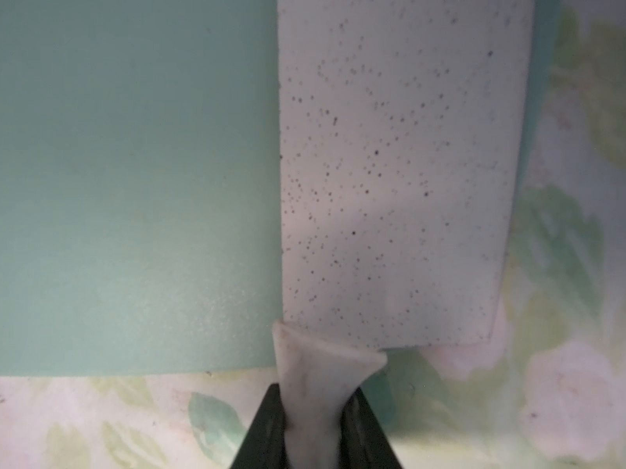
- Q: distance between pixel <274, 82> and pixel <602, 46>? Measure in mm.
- Around 90 mm, point to point.
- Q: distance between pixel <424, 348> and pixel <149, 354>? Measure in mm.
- Around 99 mm, point to point.
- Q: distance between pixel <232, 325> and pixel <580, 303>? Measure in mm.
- Around 116 mm, point to point.
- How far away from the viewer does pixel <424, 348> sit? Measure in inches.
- It's about 3.6 in away.
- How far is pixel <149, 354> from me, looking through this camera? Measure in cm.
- 9.5 cm.
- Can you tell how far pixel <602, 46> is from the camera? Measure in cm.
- Its depth is about 7.5 cm.
